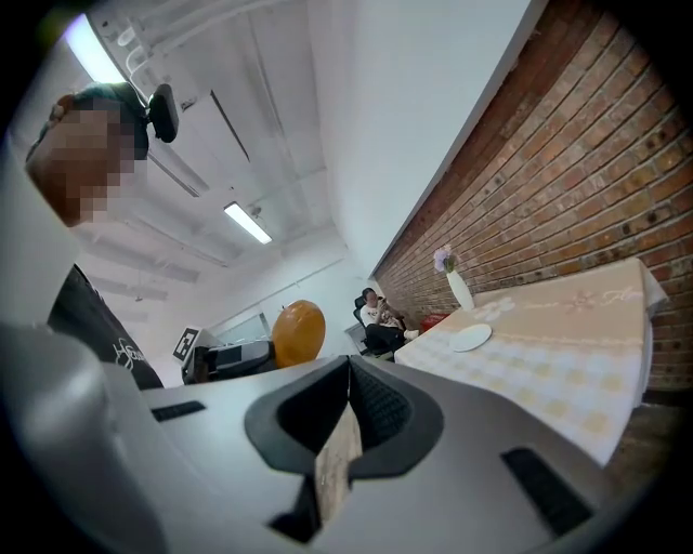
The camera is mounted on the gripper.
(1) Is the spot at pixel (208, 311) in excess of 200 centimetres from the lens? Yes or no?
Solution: yes
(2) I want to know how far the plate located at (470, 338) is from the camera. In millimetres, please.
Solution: Its depth is about 469 millimetres.
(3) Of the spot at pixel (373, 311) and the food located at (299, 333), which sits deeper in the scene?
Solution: the spot at pixel (373, 311)
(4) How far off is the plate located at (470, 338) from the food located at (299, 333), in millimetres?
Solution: 577 millimetres
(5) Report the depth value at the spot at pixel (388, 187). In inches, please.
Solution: It's 46.3 inches away.
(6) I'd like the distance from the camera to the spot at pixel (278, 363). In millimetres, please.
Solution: Somewhere near 164 millimetres.
